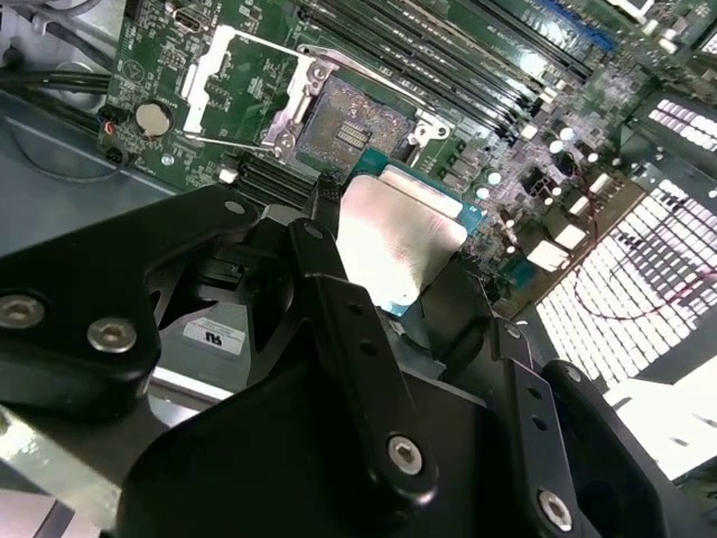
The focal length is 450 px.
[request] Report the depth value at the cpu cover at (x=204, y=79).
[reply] 8.6in
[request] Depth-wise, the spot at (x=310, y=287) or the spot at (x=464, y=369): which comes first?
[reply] the spot at (x=310, y=287)
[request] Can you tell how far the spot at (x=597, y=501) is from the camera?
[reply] 3.5in
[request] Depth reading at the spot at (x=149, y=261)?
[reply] 3.0in
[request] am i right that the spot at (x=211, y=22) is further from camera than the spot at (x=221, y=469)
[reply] yes
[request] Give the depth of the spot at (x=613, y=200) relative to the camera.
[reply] 11.0in
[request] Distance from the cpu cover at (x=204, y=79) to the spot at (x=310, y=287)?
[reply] 6.9in
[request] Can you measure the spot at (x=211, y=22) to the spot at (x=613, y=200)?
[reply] 10.3in
